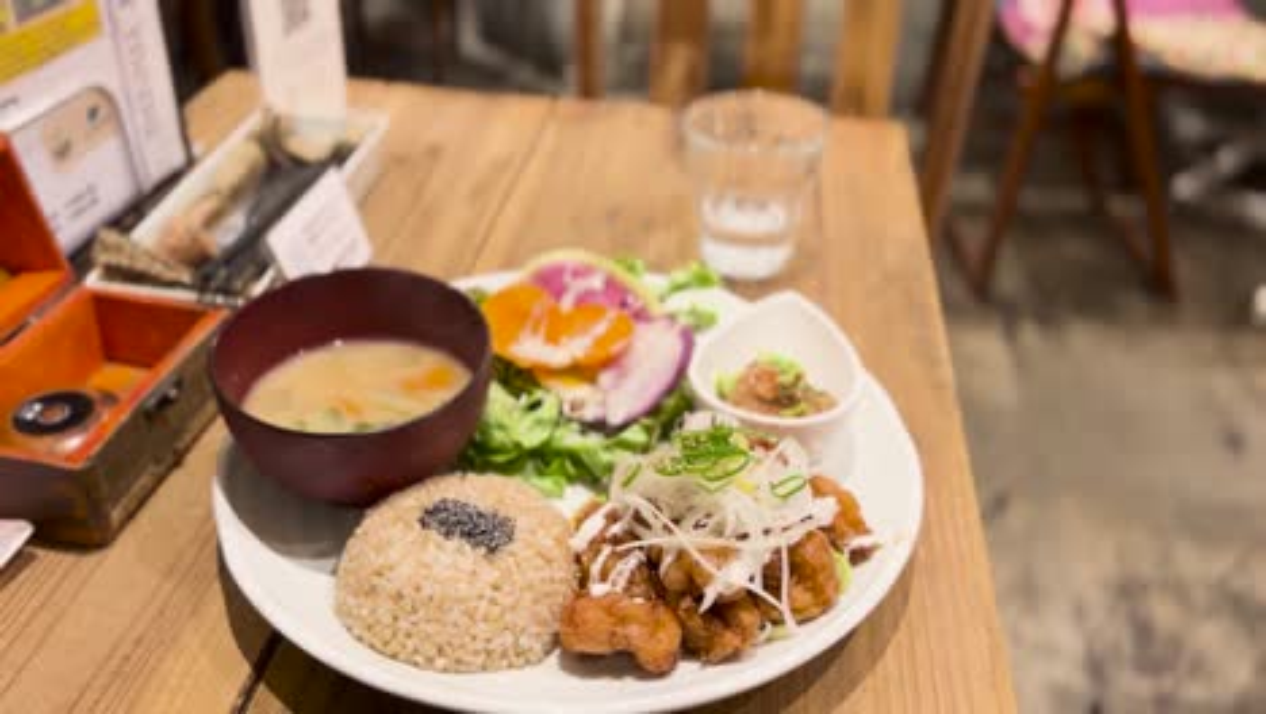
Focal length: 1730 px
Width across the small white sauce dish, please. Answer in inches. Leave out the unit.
3.0
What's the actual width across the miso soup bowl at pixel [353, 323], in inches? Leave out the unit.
4.5
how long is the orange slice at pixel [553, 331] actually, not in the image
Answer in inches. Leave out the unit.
2.5
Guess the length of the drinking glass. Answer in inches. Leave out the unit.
3.9
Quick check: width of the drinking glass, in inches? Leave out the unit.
2.6
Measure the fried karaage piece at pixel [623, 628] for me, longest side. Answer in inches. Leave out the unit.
1.7
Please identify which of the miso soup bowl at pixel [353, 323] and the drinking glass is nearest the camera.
miso soup bowl
